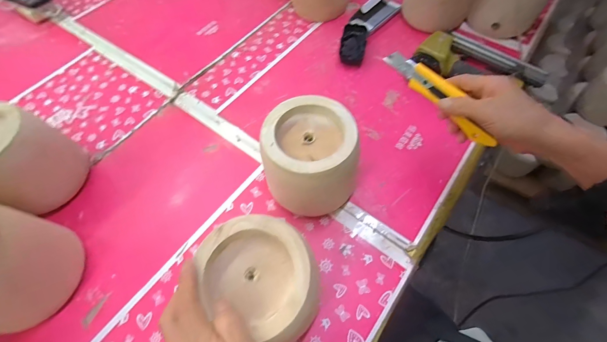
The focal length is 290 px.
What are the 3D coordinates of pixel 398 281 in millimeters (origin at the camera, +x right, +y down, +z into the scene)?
(131, 152, 398)

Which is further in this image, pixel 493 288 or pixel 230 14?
pixel 493 288

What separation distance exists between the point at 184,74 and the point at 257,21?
22.0 centimetres

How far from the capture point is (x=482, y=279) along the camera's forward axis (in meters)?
1.06

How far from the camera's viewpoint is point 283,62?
61.8cm

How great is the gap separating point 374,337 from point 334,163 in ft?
0.75

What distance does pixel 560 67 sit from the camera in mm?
1134

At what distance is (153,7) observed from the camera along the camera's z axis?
2.452 feet

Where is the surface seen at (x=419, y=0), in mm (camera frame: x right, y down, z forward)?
(247, -362, 611)

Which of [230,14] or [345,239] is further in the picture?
[230,14]

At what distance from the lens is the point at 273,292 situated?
28.9cm

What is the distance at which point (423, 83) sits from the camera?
1.213 ft

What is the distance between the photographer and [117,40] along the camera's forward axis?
68.2 centimetres

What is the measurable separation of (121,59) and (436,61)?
658mm

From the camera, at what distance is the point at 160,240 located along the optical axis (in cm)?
44.3

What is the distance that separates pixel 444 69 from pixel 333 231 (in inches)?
14.42

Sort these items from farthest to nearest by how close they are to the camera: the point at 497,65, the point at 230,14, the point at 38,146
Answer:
the point at 230,14 > the point at 497,65 > the point at 38,146

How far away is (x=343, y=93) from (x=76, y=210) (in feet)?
1.67

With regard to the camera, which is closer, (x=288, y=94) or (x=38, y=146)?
(x=38, y=146)

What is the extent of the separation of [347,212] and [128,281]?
13.07 inches

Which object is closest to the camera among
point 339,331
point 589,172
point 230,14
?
point 589,172

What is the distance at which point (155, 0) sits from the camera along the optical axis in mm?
763

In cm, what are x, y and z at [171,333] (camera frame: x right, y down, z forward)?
(-11.5, 14.1, 25.0)
